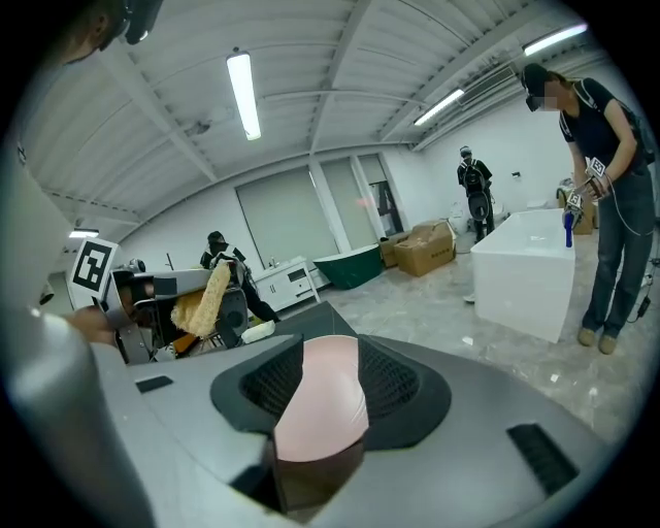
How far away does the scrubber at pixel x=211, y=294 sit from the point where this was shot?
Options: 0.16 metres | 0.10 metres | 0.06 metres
0.16 metres
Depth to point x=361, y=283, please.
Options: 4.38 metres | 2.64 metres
2.64 metres
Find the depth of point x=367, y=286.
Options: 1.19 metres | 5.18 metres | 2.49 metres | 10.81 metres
2.49 metres
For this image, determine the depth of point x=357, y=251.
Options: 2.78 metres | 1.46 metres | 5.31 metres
2.78 metres
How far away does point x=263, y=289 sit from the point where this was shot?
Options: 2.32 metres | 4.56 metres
2.32 metres
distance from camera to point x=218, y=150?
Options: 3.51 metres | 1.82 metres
1.82 metres
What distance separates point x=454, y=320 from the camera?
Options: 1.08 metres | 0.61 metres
1.08 metres
